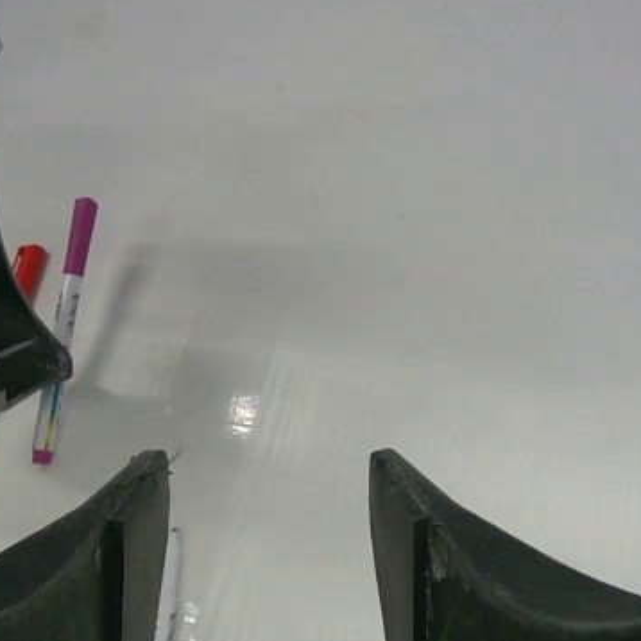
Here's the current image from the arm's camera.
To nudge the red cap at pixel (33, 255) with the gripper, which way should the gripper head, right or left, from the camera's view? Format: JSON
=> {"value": "left"}
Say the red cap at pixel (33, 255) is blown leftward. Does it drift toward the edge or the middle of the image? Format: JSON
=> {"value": "the edge"}
